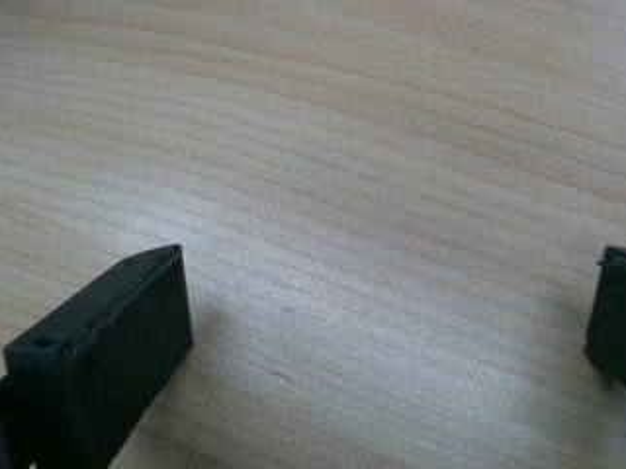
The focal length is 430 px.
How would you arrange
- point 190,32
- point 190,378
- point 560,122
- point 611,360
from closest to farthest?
point 611,360 → point 190,378 → point 560,122 → point 190,32

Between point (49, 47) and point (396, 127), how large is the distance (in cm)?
11.9

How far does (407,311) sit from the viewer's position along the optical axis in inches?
3.85

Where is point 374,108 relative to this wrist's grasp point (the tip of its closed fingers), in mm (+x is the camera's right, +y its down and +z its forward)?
(0, -46, 15)

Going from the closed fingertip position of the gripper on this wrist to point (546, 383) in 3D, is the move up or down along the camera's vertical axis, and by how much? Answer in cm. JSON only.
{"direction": "down", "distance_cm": 2.4}

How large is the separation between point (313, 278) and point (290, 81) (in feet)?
0.217

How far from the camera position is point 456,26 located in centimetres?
14.0

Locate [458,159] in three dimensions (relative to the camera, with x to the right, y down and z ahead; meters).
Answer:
(0.041, -0.021, 0.116)

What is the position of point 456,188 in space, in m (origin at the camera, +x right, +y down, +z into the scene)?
(0.039, -0.012, 0.111)

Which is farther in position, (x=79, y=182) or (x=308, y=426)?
(x=79, y=182)

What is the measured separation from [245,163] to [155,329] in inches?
2.28

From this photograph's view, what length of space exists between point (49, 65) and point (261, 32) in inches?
2.71

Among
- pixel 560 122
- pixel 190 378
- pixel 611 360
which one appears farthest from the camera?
pixel 560 122

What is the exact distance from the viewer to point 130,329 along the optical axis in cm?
7.0

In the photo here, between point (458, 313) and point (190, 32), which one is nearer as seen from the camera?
point (458, 313)

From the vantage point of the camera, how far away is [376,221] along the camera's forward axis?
109 millimetres

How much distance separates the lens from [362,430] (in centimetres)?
8.7

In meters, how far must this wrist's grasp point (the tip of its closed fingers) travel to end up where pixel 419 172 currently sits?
0.028

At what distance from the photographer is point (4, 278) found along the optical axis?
0.362ft

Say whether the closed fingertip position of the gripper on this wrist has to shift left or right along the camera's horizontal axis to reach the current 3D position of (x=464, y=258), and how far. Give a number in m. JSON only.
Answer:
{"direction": "right", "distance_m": 0.019}

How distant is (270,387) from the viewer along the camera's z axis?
0.093 m

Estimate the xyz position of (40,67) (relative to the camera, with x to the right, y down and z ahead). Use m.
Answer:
(-0.087, -0.054, 0.144)

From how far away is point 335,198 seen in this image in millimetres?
113

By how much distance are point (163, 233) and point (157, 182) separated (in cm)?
1.6

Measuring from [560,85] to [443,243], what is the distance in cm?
6.8

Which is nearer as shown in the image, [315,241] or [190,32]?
[315,241]

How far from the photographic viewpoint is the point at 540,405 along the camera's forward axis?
86mm
